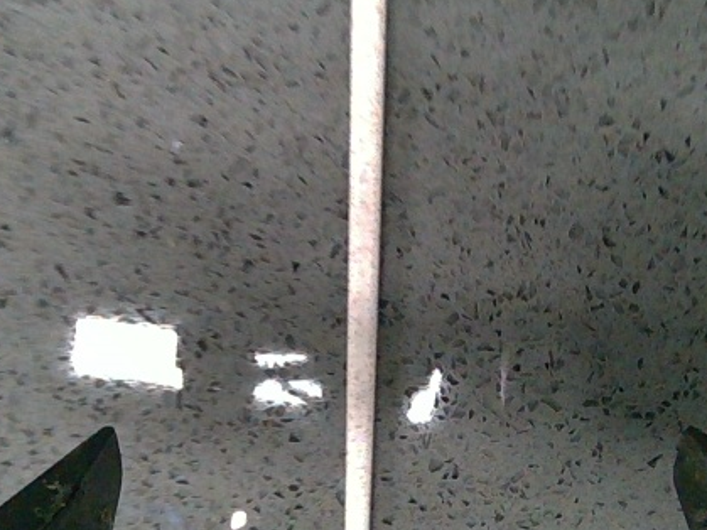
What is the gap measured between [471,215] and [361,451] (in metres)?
0.055

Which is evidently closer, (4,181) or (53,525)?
(53,525)

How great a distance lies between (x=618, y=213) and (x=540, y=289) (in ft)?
0.070

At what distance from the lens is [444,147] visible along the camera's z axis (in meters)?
0.135

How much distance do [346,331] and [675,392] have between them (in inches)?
2.75

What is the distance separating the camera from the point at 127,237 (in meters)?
0.139

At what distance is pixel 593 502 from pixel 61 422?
0.117 m

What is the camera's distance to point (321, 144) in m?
0.136

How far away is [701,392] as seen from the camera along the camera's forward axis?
14.1cm

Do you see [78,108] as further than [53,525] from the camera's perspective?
Yes

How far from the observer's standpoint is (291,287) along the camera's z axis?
140 millimetres

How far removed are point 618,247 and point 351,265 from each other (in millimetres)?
54

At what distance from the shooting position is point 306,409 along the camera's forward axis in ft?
0.468

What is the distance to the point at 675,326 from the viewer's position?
0.139 meters

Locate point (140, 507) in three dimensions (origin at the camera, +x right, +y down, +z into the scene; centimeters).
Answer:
(-4.8, 5.4, 14.6)

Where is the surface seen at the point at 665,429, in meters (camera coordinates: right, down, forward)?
(0.066, 0.035, 0.142)

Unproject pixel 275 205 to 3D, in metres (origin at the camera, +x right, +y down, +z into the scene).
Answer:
(-0.016, -0.012, 0.137)

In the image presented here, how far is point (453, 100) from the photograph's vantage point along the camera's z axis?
134 millimetres

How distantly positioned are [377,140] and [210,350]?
0.183 feet

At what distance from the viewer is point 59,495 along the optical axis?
0.078 metres
